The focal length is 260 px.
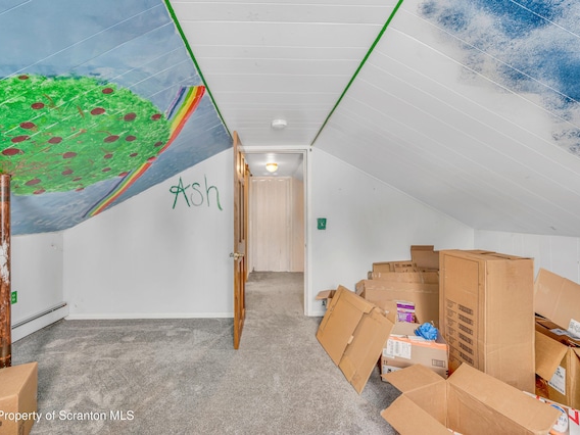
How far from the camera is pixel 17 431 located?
1.28 m

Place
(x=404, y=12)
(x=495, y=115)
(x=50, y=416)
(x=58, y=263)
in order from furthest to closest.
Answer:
1. (x=58, y=263)
2. (x=50, y=416)
3. (x=495, y=115)
4. (x=404, y=12)

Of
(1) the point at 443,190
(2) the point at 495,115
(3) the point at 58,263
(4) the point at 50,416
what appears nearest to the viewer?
(2) the point at 495,115

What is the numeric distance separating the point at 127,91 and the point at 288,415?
2088 mm

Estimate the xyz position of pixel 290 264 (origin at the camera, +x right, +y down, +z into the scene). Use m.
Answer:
(0.00, 0.99, 5.42)

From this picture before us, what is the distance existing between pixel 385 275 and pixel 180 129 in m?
2.39

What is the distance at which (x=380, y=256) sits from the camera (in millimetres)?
3136

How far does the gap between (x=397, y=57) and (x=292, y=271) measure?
4.57m

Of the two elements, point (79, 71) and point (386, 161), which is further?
point (386, 161)

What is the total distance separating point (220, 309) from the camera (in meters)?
3.14

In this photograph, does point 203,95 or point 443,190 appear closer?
point 203,95

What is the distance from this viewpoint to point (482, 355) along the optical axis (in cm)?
159

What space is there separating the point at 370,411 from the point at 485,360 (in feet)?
2.46

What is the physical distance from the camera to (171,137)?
2.10 meters

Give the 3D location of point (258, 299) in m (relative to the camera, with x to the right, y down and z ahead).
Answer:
(-0.45, 1.16, 3.68)

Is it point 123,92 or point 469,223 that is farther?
point 469,223

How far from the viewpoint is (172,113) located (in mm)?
1797

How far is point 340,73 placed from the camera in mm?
1553

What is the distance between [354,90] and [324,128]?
0.79 meters

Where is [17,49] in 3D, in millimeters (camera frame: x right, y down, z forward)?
(-985, -607, 916)

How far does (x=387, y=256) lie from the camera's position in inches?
123

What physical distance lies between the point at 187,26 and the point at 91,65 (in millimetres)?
458

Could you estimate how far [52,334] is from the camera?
2583 millimetres
